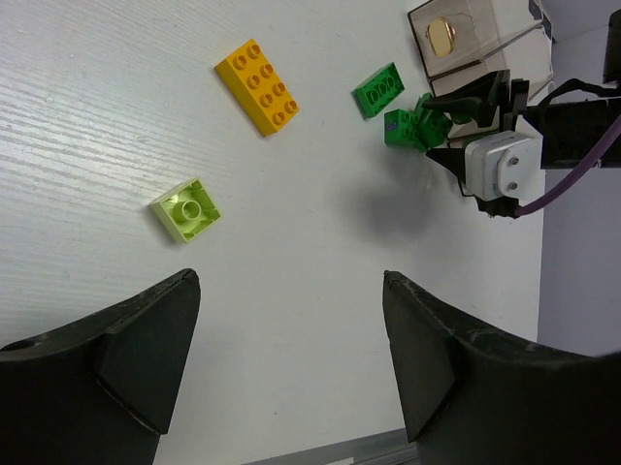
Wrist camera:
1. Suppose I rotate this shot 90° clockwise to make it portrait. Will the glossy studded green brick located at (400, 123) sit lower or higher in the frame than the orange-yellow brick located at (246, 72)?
Lower.
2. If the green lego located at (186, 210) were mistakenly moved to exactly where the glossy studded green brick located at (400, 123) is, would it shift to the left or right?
Right.
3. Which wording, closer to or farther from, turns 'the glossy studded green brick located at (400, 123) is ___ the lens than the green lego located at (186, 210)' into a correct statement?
Farther from.
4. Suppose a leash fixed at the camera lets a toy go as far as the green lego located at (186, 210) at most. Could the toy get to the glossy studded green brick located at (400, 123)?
No.
